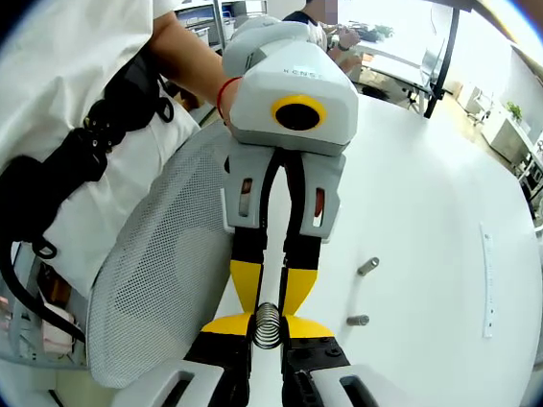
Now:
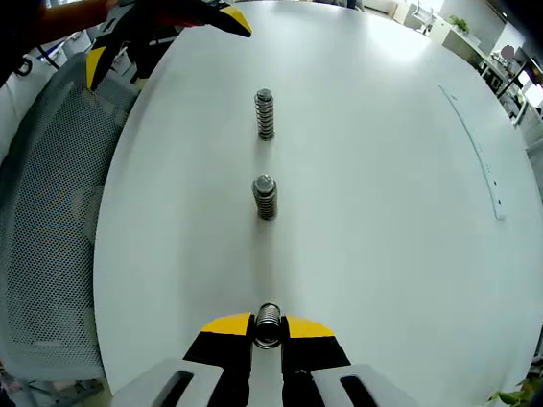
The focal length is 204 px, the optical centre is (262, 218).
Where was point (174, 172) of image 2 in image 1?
hidden
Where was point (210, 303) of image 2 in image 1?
hidden
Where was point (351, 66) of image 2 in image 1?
[421, 214]
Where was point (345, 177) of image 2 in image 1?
[393, 307]
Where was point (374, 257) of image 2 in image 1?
[392, 353]
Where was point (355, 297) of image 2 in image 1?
[376, 371]
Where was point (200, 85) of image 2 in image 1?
hidden
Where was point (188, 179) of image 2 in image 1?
hidden
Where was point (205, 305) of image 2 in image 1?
hidden
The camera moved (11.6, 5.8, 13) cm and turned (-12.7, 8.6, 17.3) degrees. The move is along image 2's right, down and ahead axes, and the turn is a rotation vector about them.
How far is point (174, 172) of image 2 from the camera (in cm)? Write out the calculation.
In image 1: hidden, so can't triangulate
Depth by eye ≈ 19.0 cm
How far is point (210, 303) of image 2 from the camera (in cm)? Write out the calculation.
In image 1: hidden, so can't triangulate
Depth by eye ≈ 15.7 cm
